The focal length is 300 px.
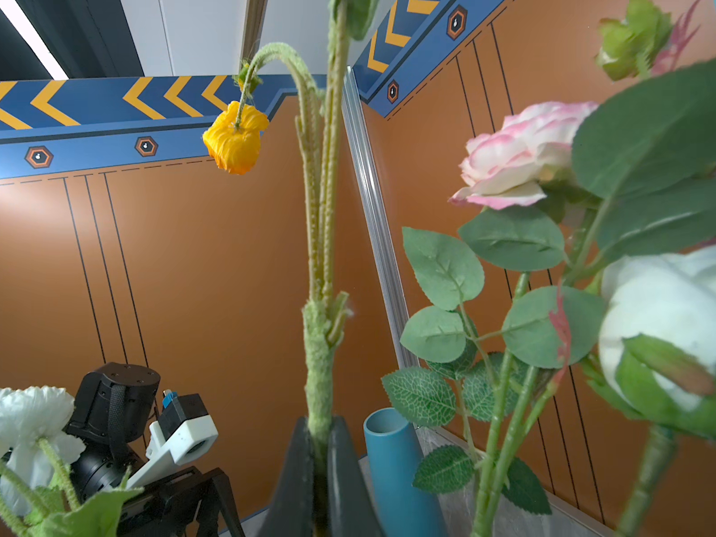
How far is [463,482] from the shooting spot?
0.159 m

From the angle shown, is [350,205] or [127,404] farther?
[350,205]

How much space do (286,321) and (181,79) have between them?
60.0 centimetres

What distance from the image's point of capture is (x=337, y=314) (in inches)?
3.47

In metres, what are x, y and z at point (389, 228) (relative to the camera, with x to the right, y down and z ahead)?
(0.083, -0.104, 0.848)

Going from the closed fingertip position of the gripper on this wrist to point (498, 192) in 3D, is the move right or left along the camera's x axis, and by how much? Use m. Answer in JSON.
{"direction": "right", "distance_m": 0.075}

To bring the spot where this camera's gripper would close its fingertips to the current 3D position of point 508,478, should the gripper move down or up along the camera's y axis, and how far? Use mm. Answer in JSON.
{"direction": "down", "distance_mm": 48}

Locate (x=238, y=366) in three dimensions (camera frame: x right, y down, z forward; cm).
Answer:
(-28.5, 21.7, 69.0)

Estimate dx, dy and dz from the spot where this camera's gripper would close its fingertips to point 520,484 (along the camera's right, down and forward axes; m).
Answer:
(0.091, 0.051, 0.067)

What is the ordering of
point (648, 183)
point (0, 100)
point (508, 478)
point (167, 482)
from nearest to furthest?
point (648, 183), point (508, 478), point (167, 482), point (0, 100)

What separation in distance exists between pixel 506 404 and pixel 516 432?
0.52 inches

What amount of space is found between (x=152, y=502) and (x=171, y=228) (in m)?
0.527

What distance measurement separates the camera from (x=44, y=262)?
53.0 centimetres

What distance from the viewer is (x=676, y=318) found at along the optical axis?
0.111 meters

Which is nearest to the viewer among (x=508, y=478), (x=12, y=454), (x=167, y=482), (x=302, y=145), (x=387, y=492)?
(x=302, y=145)

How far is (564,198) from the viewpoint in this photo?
14.3 cm

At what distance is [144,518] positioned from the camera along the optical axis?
0.847 ft

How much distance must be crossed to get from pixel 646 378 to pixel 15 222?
0.874 meters

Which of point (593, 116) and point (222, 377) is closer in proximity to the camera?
point (593, 116)

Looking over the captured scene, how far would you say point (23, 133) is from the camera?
1.710 feet

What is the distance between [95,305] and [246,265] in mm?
317

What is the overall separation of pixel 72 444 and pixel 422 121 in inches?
28.56

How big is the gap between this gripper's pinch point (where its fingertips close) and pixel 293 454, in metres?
0.020

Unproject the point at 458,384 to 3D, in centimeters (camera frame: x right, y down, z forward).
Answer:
(6.0, 6.6, 19.6)

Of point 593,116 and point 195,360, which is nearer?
point 593,116

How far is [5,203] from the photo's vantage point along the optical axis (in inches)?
19.89

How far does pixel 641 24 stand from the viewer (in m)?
0.159
